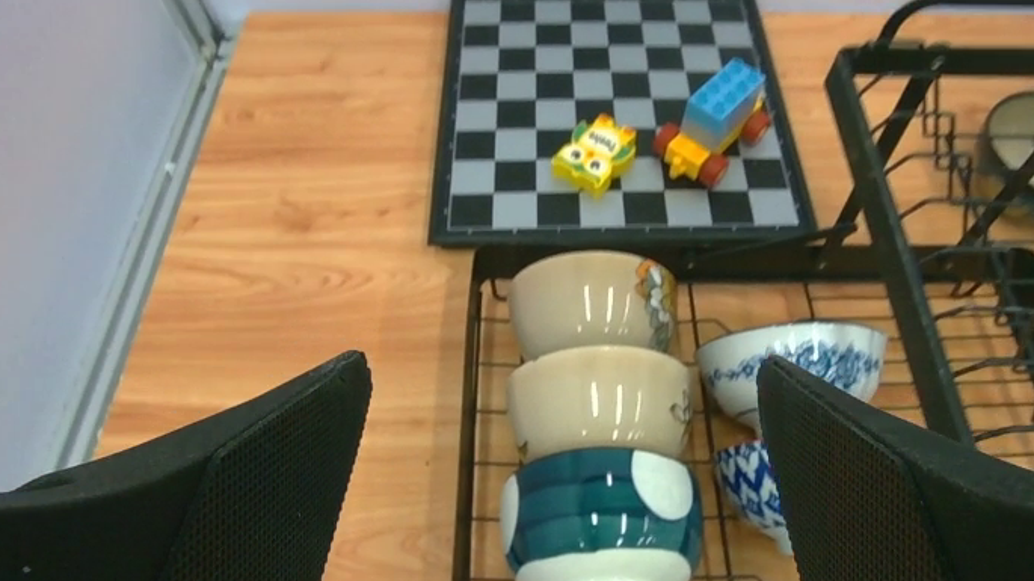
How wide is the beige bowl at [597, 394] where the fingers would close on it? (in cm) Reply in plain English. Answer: From the image, the width of the beige bowl at [597, 394] is estimated at 5.3 cm.
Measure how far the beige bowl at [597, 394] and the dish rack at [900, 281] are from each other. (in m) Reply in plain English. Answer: In the real scene, the beige bowl at [597, 394] and the dish rack at [900, 281] are separated by 0.166 m, point to point.
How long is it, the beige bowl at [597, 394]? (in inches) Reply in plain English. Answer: The true length of the beige bowl at [597, 394], not its pixel size, is 4.1 in.
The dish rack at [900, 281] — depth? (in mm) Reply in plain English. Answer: Relative to the camera, the dish rack at [900, 281] sits at a depth of 242 mm.
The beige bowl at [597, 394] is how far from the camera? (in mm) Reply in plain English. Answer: The beige bowl at [597, 394] is at a depth of 354 mm.
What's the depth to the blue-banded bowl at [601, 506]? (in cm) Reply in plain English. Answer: The camera is separated from the blue-banded bowl at [601, 506] by 32.0 cm.
